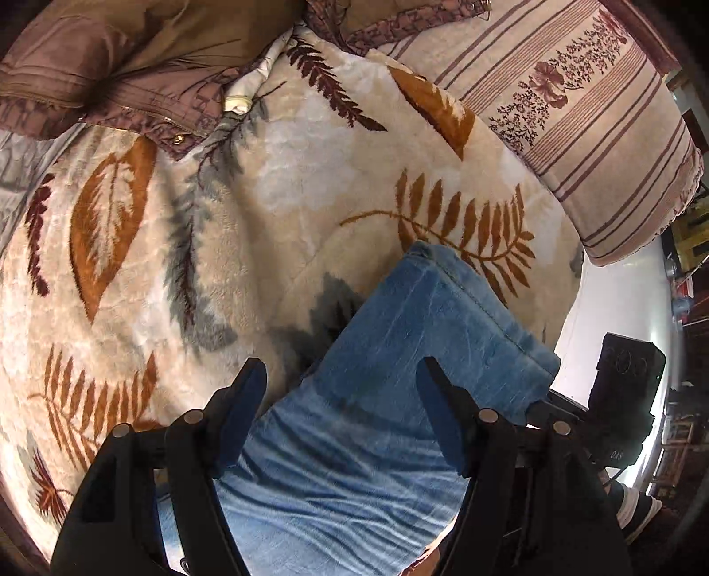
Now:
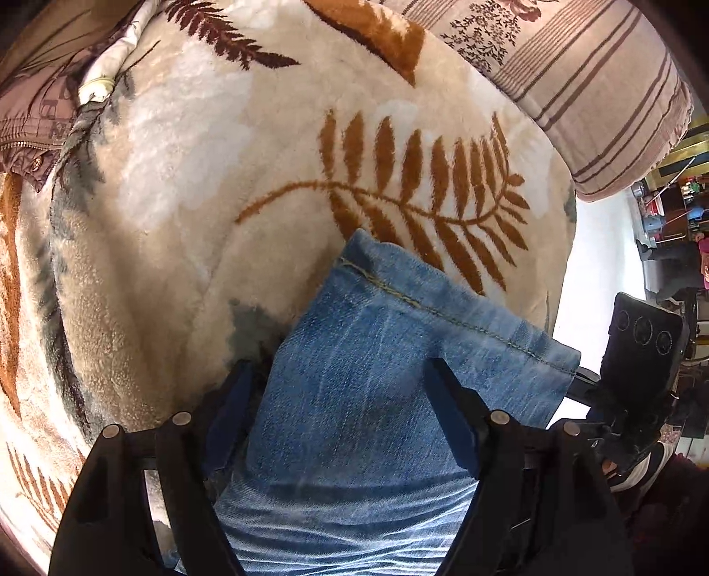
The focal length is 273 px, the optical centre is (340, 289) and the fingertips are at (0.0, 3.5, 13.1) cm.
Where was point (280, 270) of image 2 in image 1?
[360, 260]
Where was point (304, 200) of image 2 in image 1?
[383, 221]
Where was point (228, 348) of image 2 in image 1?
[315, 301]
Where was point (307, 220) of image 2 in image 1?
[383, 233]
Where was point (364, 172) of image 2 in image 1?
[420, 213]
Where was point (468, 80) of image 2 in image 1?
[501, 158]
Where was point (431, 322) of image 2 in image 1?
[459, 297]
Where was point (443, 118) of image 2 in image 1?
[478, 185]
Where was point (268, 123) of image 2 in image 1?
[365, 169]
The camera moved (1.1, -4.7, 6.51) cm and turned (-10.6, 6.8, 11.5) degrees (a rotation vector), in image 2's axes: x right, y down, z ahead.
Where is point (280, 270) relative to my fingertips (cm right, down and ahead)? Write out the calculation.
Match in image 1: (360, 260)
Lens distortion: small
Corrected for the turn = (360, 260) rotated by (10.6, -6.8, -11.5) degrees = (316, 207)
Shift in y = 207 - 270 = -63 px
Pixels from centre = 207 - 289 = -82 px
Depth = (focal length · move down - pixels from centre · move ahead) / shift = (273 · (-4.7) - (-82) · 6.51) / (-63) = (-1283.1 - (-533.82)) / (-63) = -749.28 / (-63) = 11.9 cm
Right of the camera = (x - centre x) · depth / focal length = (280 - 340) · 11.9 / 273 = -2.6 cm
Down from the camera = (y - centre y) · depth / focal length = (270 - 289) · 11.9 / 273 = -0.8 cm
Offset = (right, down, depth) - fingertips = (-2.6, -0.8, 11.9) - (0.0, 3.5, 13.1) = (-2.6, -4.3, -1.2) cm
Is that point where the fingertips would close? no
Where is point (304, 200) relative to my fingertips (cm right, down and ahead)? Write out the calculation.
Match in image 1: (383, 221)
Lens distortion: small
Corrected for the turn = (383, 221) rotated by (10.6, -6.8, -11.5) degrees = (332, 161)
Shift in y = 161 - 200 = -39 px
Pixels from centre = 161 - 289 = -128 px
Depth = (focal length · move down - pixels from centre · move ahead) / shift = (273 · (-4.7) - (-128) · 6.51) / (-39) = (-1283.1 - (-833.28)) / (-39) = -449.82 / (-39) = 11.5 cm
Right of the camera ≈ -1.6 cm
Down from the camera ≈ -3.9 cm
Offset = (right, down, depth) - fingertips = (-1.6, -3.9, 11.5) - (0.0, 3.5, 13.1) = (-1.6, -7.4, -1.6) cm
Is that point where the fingertips would close? no
